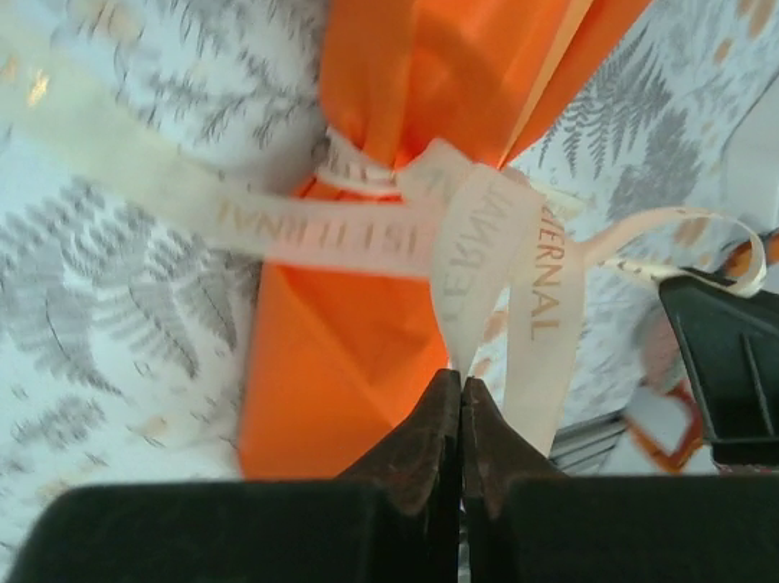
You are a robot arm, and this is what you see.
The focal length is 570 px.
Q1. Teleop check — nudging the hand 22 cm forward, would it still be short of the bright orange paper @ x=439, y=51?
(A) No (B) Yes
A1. A

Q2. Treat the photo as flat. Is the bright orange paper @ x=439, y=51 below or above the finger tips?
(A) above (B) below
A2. A

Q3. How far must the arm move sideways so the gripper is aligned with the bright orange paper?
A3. 0.8 cm to the left

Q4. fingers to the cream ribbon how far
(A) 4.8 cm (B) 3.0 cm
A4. A

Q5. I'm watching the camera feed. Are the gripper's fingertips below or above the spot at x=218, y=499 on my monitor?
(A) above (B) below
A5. A

